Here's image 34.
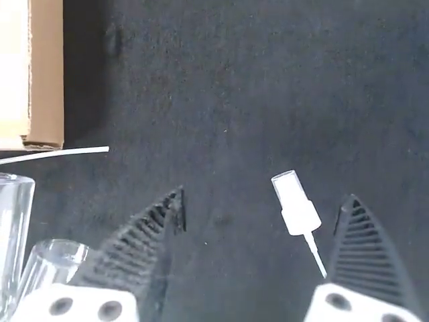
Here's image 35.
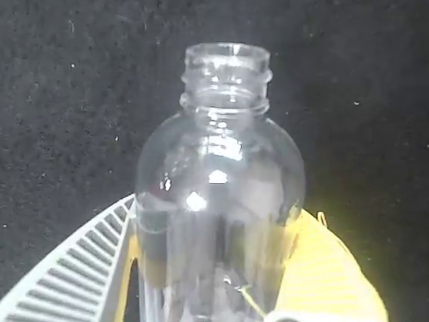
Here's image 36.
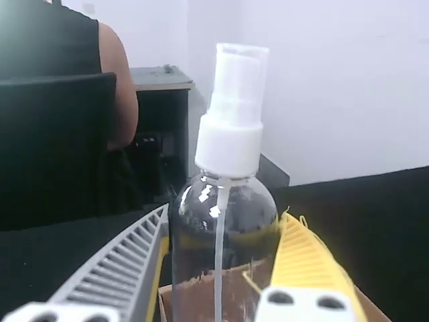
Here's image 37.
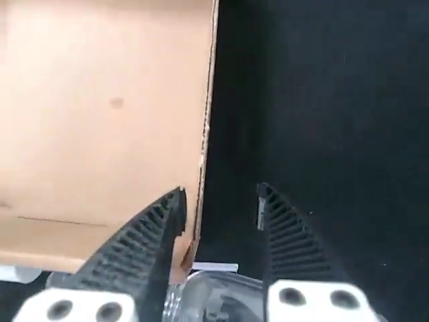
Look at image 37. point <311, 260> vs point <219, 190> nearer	point <311, 260>
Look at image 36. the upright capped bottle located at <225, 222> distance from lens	10.8 centimeters
